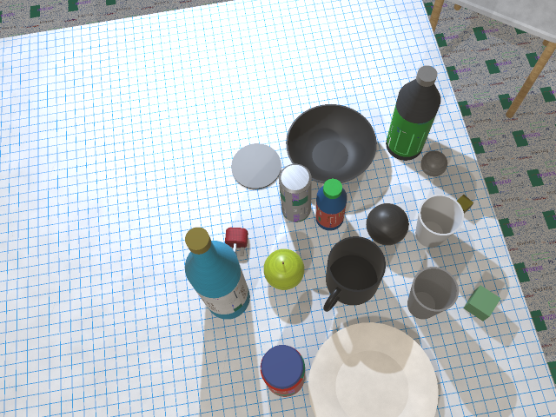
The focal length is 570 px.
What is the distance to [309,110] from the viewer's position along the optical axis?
105.1 centimetres

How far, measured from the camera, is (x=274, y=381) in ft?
2.608

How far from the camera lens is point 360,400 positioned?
35.24 inches

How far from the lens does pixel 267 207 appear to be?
3.395 feet

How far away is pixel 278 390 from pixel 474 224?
18.16 inches

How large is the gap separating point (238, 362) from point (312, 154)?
0.403m

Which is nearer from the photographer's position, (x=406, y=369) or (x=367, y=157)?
(x=406, y=369)

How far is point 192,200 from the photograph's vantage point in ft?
3.435

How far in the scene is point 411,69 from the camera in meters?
1.136

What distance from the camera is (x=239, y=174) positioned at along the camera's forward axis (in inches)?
41.69

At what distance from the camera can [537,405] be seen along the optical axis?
2.902 ft

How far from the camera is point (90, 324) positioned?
966 millimetres

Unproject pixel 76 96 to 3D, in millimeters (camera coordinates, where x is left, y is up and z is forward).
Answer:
(407, 226, 1147)

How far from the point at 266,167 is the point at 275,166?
0.018 meters

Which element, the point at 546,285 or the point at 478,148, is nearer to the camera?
the point at 546,285

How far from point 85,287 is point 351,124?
0.564 metres

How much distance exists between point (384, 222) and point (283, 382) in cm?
31.3

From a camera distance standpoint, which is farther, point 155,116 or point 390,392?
point 155,116

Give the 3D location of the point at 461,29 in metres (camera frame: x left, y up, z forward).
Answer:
(-0.748, 0.730, 2.306)

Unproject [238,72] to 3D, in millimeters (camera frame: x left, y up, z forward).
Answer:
(80, 277, 1152)

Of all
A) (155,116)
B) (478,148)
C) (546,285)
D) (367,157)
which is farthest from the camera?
(478,148)

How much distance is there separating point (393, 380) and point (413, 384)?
31 mm

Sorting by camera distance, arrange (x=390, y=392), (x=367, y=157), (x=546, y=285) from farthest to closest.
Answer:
(x=546, y=285) > (x=367, y=157) > (x=390, y=392)
